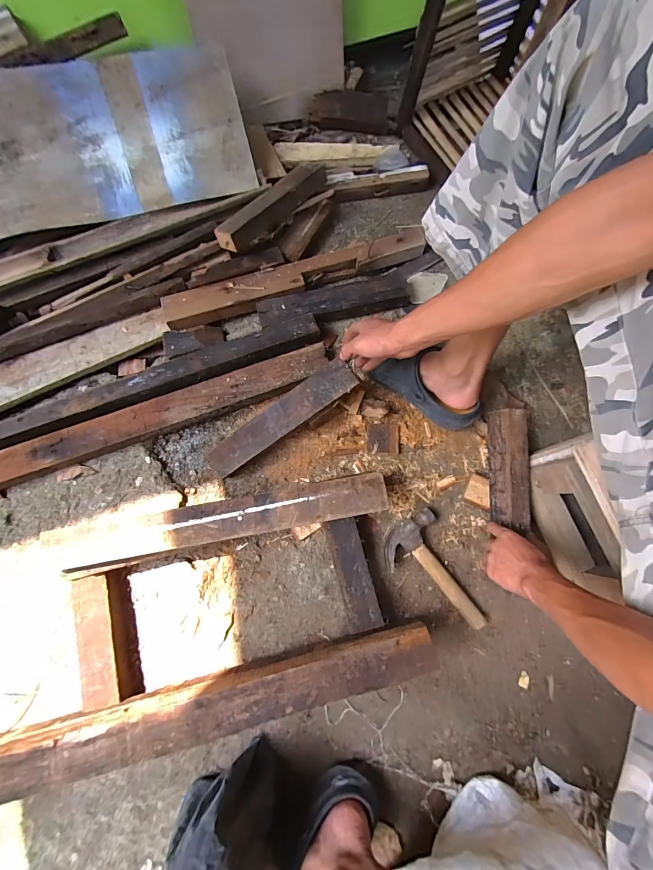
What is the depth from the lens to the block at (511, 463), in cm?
65.0
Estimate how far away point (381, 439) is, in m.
0.696
